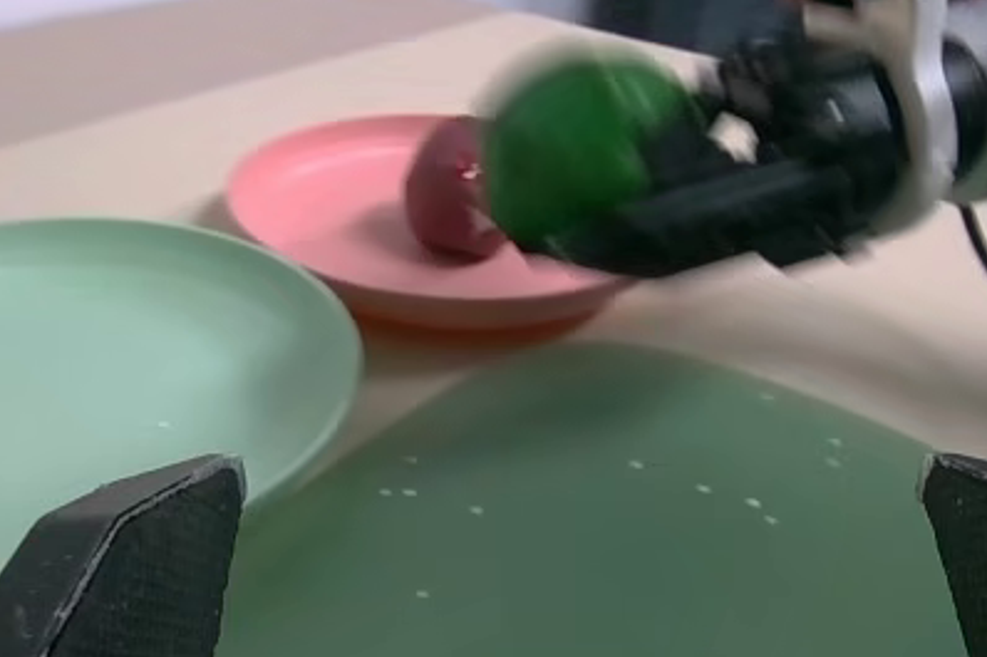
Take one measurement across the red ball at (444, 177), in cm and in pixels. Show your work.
Actual size ≈ 5.7 cm
Opposite edges: (432, 126), (465, 264)
Size in pixels = sqrt((465 - 432)^2 + (264 - 126)^2) = 142 px
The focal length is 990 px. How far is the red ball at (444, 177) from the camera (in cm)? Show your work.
Depth = focal length * actual size / size in pixels = 990 * 5.7 / 142 = 39.7 cm
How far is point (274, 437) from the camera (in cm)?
29.5
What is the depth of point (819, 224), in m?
0.278
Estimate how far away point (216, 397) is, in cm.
31.6
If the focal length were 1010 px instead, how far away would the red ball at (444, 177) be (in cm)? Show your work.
Depth = focal length * actual size / size in pixels = 1010 * 5.7 / 142 = 40.5 cm
